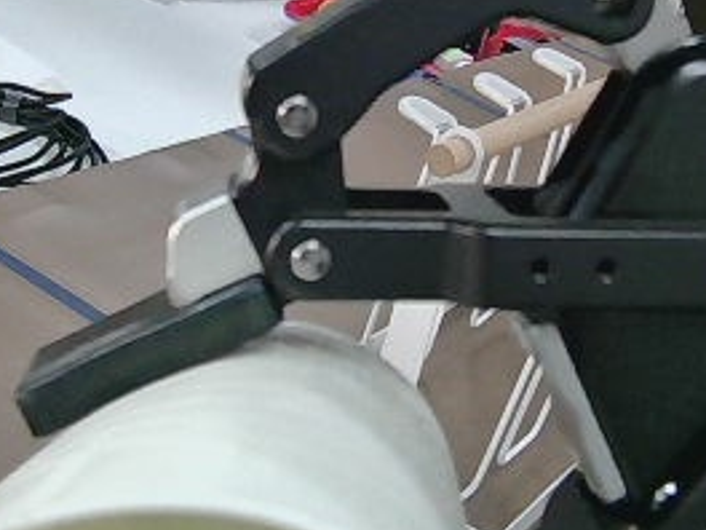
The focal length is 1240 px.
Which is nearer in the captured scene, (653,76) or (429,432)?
(653,76)

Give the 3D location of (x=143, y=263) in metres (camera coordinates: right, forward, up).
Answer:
(-0.117, 0.697, 0.001)

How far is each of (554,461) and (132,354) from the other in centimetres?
46.6

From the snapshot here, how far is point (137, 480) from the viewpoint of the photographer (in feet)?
0.41

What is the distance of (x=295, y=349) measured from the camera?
179 mm

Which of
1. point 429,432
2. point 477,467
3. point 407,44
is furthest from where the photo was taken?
point 477,467

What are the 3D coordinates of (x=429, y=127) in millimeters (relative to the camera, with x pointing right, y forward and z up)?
(33, 532, 60)

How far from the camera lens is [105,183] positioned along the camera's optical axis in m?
0.77

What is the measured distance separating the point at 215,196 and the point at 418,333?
1.137ft

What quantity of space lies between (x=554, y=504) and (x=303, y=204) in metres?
0.06

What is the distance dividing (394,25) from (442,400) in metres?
0.49

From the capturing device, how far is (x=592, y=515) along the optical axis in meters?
0.18

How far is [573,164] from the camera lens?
177mm

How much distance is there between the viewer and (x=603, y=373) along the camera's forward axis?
0.17m

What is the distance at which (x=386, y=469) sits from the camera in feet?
0.48

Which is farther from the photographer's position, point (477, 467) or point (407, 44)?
point (477, 467)

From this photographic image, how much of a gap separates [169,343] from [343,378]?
0.080ft

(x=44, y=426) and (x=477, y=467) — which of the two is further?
(x=477, y=467)

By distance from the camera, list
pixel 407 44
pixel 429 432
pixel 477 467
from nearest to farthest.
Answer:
1. pixel 407 44
2. pixel 429 432
3. pixel 477 467

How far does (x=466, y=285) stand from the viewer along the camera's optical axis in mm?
163

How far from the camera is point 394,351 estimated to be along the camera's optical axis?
516 mm

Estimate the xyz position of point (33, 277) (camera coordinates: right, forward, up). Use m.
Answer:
(-0.169, 0.664, -0.006)

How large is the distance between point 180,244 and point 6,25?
107.5 cm
